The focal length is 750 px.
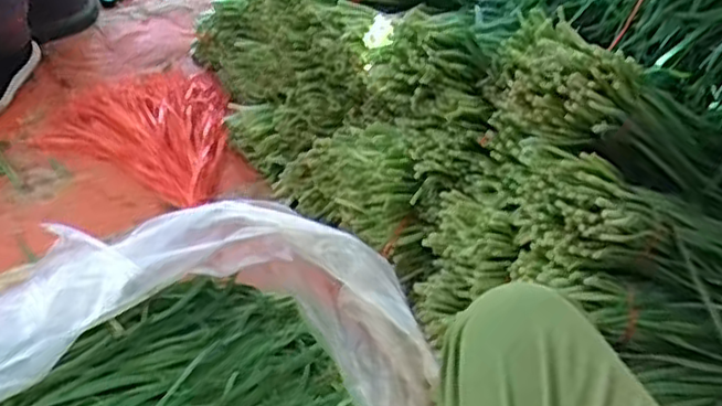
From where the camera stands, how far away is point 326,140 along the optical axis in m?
1.013

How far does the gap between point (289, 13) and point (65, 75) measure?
1.543 ft

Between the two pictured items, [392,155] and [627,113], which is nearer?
[627,113]

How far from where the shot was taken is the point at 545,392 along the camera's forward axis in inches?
19.02

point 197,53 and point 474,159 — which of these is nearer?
point 474,159

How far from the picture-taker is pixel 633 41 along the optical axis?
1.036 m

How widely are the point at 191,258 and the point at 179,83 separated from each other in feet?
1.954

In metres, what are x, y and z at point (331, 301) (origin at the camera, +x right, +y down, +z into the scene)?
(-0.030, 0.102, 0.769)

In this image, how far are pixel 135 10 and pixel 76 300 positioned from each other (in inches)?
35.41

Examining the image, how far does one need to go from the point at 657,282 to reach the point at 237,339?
0.464 meters

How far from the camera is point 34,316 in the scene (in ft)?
2.297

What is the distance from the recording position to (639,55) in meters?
1.062

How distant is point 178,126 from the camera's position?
118.3 centimetres

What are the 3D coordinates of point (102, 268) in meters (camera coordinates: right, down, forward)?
(-0.245, 0.062, 0.710)

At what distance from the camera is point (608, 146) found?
80.8cm

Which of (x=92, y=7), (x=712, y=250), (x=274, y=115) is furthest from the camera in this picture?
(x=92, y=7)

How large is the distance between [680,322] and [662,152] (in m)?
0.190

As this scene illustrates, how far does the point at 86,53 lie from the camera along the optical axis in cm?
134.4

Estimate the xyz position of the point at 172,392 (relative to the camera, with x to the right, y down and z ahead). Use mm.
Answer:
(-191, 192, 760)

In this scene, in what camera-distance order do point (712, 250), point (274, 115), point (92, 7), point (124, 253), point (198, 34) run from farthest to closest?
point (92, 7), point (198, 34), point (274, 115), point (712, 250), point (124, 253)

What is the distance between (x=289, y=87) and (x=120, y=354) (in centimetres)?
45.3

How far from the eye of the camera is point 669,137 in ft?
2.792
